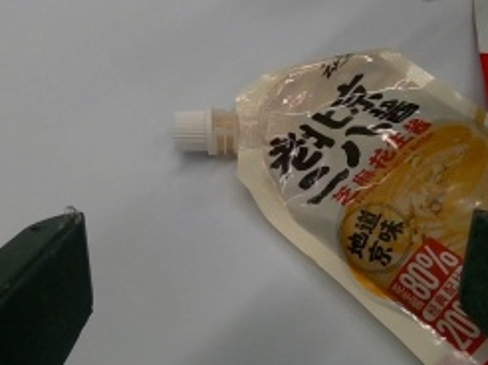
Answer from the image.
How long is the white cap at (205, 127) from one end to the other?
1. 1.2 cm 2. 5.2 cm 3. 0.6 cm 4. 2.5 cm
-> 4
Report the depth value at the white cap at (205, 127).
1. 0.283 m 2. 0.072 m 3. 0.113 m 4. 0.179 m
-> 4
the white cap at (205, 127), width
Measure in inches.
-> 0.6 in
